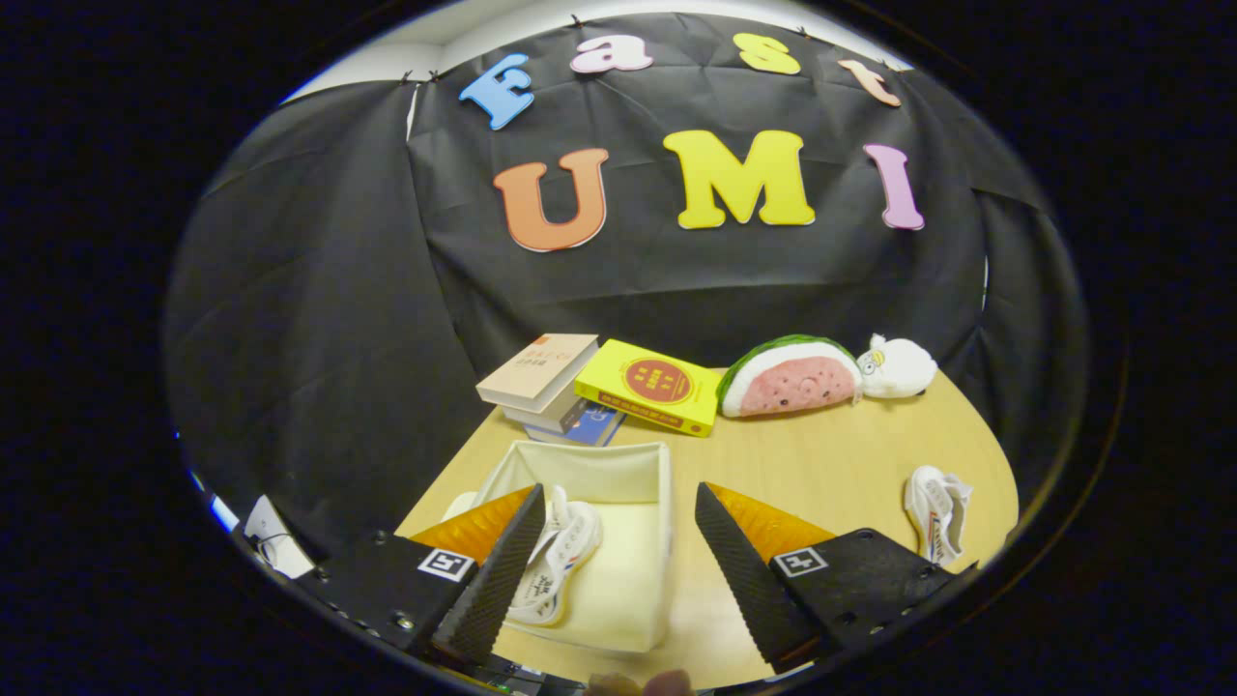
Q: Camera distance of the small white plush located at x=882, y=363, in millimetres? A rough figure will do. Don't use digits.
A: Four hundred eighty-one millimetres.
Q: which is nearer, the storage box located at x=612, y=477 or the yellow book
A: The storage box.
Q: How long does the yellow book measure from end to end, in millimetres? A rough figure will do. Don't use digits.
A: Two hundred sixty-four millimetres.
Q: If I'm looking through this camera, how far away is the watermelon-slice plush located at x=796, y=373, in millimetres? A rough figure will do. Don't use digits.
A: Five hundred millimetres.
